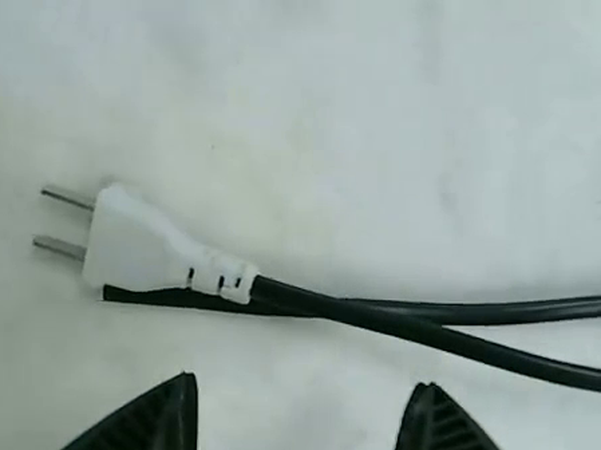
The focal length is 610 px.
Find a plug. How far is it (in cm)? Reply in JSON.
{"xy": [139, 253], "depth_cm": 15.3}
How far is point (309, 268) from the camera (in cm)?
15.0
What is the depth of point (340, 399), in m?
0.163
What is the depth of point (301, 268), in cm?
15.0
